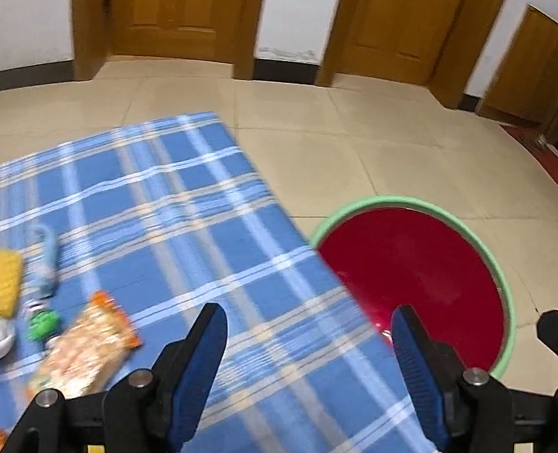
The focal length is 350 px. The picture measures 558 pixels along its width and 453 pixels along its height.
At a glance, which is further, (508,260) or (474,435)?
(508,260)

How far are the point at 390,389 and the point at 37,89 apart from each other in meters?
2.080

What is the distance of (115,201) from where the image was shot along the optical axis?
306 millimetres

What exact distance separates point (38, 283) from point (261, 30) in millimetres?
1653

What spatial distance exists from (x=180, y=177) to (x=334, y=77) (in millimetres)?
1832

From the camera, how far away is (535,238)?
123.6cm

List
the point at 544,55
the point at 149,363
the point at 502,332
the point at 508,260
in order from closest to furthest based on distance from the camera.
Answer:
the point at 149,363 → the point at 502,332 → the point at 508,260 → the point at 544,55

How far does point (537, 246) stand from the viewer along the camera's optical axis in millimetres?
1203

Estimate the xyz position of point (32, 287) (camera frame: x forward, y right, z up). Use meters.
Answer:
(0.231, -0.208, -0.051)

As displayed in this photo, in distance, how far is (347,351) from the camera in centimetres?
24.1

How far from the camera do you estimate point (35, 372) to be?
0.172 m

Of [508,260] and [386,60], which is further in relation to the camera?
[386,60]

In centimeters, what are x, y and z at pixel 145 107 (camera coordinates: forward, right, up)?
(141.9, -61.6, 53.1)

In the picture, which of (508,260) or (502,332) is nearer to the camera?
(502,332)

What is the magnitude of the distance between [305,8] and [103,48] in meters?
1.175

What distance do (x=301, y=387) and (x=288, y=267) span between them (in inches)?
3.99

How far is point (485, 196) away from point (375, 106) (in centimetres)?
76.6

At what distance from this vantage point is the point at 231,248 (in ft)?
0.955

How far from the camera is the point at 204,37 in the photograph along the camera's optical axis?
170.9 cm

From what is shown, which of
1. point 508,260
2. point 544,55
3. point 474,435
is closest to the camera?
point 474,435

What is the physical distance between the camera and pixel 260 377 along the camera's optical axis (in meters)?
0.221

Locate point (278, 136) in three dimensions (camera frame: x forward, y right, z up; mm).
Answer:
(1399, -7, 373)

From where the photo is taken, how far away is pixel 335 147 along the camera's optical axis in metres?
1.410
